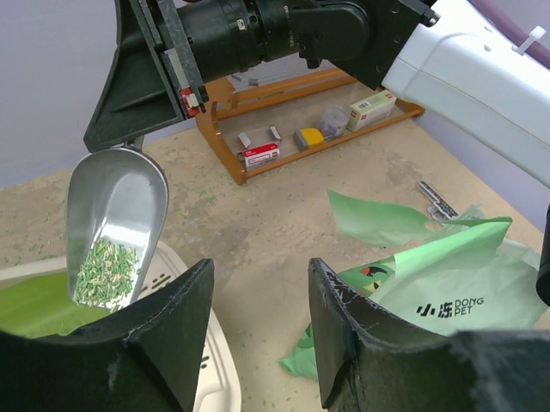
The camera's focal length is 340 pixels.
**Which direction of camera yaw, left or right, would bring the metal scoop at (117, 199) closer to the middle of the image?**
Left

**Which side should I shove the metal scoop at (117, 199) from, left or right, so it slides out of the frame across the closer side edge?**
Right

